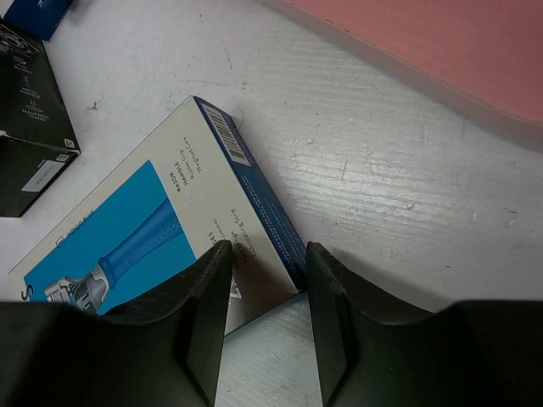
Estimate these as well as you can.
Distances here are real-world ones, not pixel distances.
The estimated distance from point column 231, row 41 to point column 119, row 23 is 113mm.
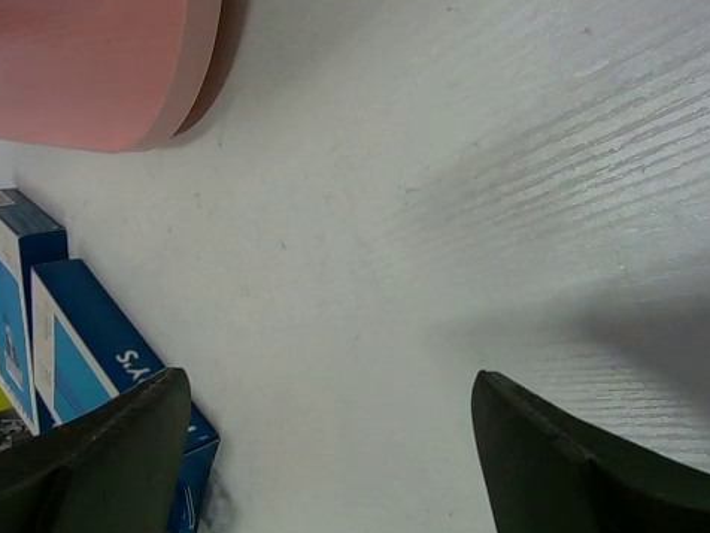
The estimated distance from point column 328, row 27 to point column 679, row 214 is 128mm.
